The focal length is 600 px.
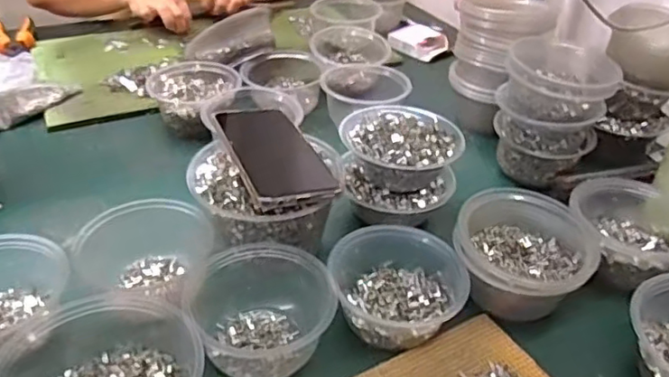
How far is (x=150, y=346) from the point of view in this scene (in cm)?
46.2

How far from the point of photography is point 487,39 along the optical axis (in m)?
0.715

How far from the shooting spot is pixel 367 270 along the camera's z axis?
1.801ft

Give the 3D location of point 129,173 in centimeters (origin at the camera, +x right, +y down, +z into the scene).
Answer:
(-23.1, -1.8, 67.3)

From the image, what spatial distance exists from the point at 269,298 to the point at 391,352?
0.117 metres

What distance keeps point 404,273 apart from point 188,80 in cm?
41.7

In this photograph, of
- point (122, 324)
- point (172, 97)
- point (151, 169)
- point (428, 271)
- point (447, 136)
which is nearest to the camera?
point (122, 324)

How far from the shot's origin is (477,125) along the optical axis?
2.565ft

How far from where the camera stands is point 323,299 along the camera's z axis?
47.3 centimetres

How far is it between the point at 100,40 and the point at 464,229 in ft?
2.286

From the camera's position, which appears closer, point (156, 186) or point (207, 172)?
point (207, 172)

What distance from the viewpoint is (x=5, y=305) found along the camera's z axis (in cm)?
49.9

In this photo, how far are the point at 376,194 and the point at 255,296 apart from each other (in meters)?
0.154

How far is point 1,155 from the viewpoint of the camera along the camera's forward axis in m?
0.711

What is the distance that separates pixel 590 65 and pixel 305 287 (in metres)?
0.450

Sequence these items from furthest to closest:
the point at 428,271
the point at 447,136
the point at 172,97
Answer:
the point at 172,97, the point at 447,136, the point at 428,271

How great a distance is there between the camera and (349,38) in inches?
38.39

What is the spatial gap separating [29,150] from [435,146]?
18.97 inches

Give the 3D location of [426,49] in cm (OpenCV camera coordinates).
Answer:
(14.9, -22.6, 95.9)

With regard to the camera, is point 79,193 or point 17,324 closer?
point 17,324

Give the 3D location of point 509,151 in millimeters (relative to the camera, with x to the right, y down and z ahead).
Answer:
(200, -43, 679)

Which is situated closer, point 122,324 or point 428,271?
point 122,324

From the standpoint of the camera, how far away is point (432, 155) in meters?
0.569
